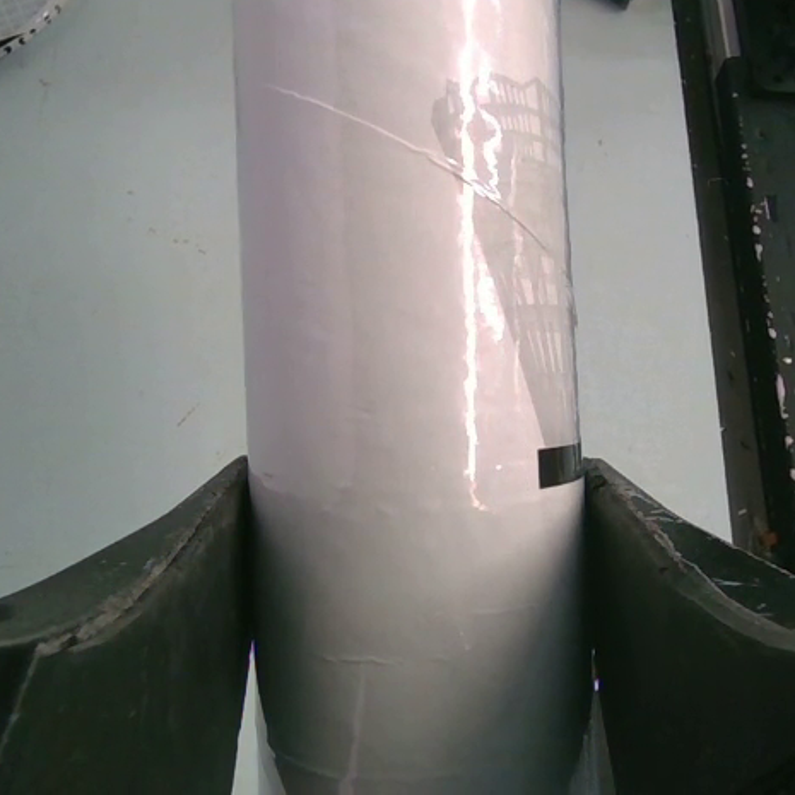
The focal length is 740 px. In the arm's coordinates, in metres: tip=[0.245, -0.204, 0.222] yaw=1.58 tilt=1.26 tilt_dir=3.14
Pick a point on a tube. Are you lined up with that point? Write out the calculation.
Tube: at (416, 488)
Where the gripper would land, going straight down: (425, 474)
Error right in the picture: about -0.002 m
Error up in the picture: about -0.013 m
Picture right, in the arm's axes = (cos(yaw), sin(yaw)) = (cos(1.58), sin(1.58)) = (-0.009, 1.000)
Picture up, in the arm's axes = (-sin(yaw), cos(yaw)) = (-1.000, -0.009)
Move = error right * picture right + error up * picture up = -0.002 * (-0.009, 1.000) + (-0.013) * (-1.000, -0.009) = (0.013, -0.002) m
Goal = tip + move = (0.245, -0.204) + (0.013, -0.002) = (0.258, -0.206) m
Length of the move = sqrt(0.013^2 + (-0.002)^2) = 0.013 m
Lined up (within 0.02 m)? 0.013 < 0.02, so yes
